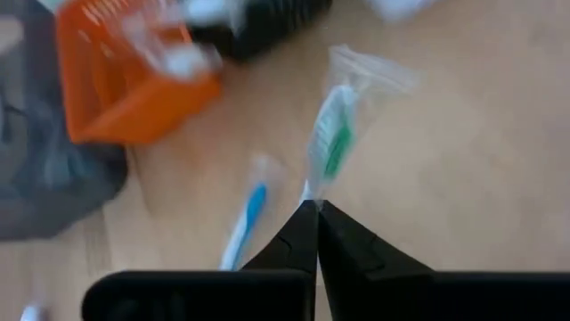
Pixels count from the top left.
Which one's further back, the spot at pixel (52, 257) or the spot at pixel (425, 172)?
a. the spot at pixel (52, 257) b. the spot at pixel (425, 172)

a. the spot at pixel (52, 257)

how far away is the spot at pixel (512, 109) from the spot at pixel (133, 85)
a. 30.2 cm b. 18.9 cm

a. 30.2 cm

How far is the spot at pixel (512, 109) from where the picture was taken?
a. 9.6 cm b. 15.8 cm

b. 15.8 cm

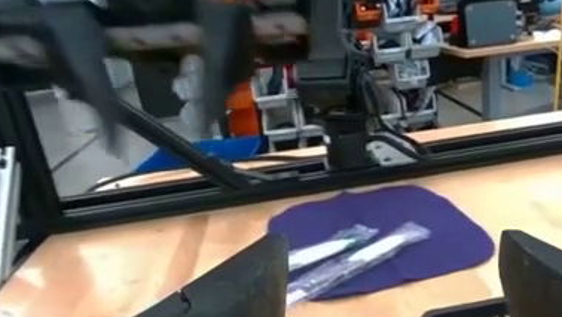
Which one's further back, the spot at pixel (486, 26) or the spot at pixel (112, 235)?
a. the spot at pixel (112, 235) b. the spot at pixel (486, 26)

b. the spot at pixel (486, 26)

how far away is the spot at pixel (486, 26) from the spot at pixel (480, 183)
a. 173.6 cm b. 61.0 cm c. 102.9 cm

a. 173.6 cm

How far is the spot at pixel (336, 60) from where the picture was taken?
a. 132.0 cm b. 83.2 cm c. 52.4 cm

c. 52.4 cm

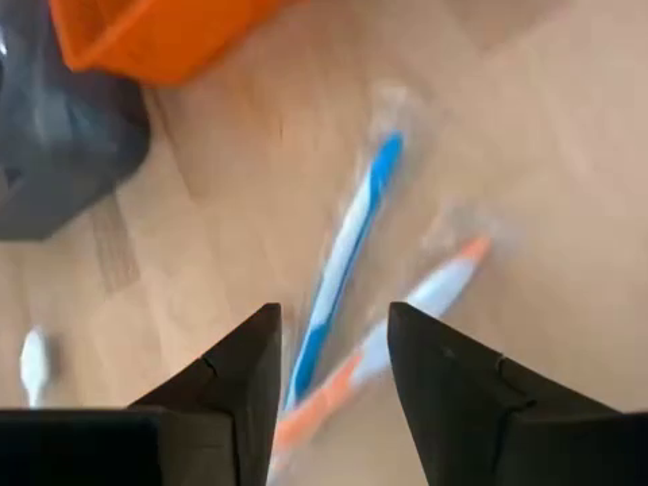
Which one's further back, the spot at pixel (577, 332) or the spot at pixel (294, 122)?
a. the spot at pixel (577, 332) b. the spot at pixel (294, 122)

b. the spot at pixel (294, 122)

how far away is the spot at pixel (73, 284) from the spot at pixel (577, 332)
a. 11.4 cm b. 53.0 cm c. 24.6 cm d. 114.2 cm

c. 24.6 cm

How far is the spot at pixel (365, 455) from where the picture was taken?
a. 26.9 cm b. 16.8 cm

b. 16.8 cm

